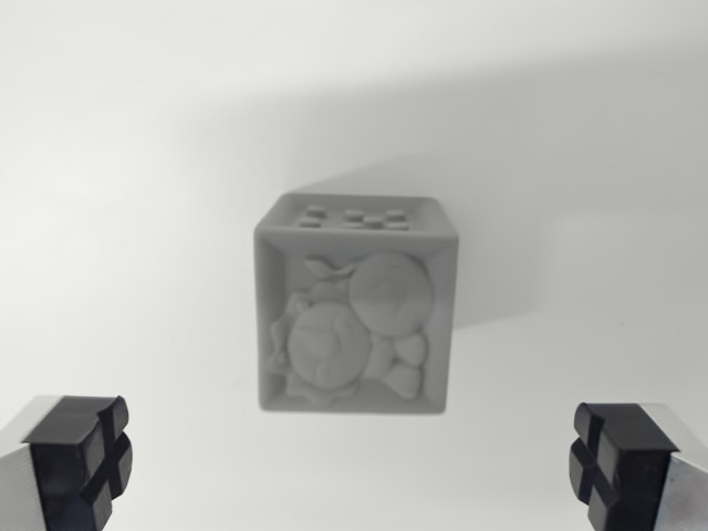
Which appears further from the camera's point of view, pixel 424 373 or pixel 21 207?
pixel 21 207

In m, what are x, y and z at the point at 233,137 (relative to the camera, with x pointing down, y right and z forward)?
(-0.044, -0.044, 0.189)

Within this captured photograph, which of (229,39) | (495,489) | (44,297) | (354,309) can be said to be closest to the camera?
(354,309)

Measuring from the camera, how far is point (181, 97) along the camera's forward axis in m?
0.186

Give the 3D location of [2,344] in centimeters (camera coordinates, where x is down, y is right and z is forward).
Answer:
(2.9, -13.5, 21.1)

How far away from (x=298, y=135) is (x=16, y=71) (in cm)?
9.3

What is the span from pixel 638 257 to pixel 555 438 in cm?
7.7

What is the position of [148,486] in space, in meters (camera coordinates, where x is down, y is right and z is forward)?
(0.089, -0.087, 0.229)

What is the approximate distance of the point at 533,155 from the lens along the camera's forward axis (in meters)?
0.191

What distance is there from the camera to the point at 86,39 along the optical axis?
7.12 inches

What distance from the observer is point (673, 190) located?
195 mm

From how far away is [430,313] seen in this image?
15.3 cm

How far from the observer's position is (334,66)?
0.183m

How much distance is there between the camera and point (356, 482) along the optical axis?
0.228 m

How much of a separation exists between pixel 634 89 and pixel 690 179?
0.124 ft

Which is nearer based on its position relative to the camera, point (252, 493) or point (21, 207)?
point (21, 207)

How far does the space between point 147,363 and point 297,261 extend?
9.8 centimetres

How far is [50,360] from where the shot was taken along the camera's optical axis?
0.213 m

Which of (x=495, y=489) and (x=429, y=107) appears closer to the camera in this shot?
(x=429, y=107)

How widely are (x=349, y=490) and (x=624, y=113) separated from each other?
0.175 metres

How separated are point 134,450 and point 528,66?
20.4 centimetres

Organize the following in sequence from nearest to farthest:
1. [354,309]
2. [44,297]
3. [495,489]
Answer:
1. [354,309]
2. [44,297]
3. [495,489]

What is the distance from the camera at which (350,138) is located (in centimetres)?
18.9
